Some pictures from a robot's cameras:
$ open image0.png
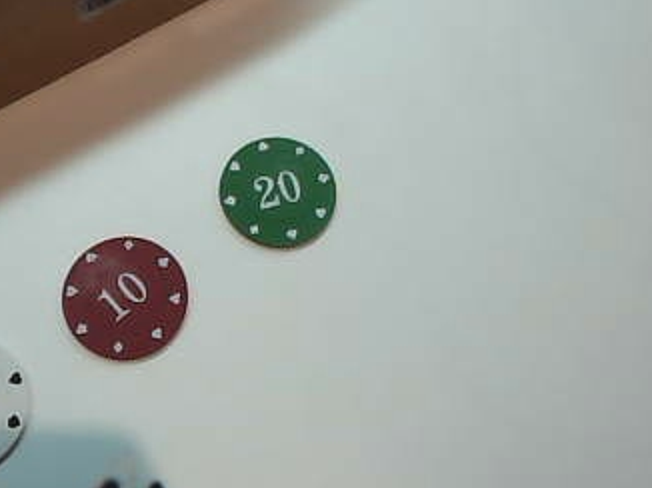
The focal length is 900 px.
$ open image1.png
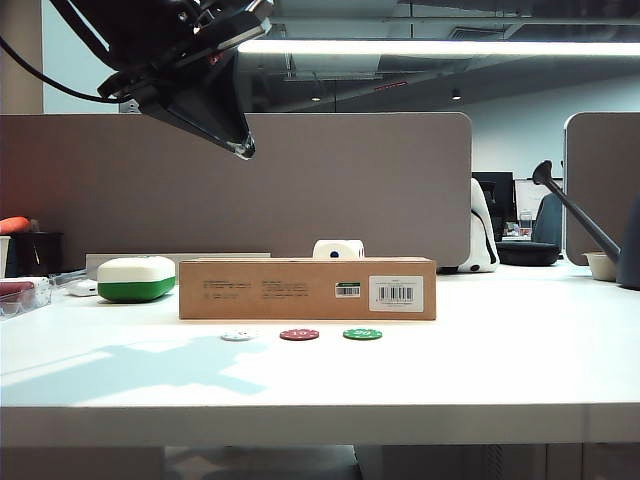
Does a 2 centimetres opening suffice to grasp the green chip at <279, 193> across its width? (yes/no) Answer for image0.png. no
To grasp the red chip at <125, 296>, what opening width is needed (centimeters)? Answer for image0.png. 4.0
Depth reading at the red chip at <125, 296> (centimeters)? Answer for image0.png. 28.2
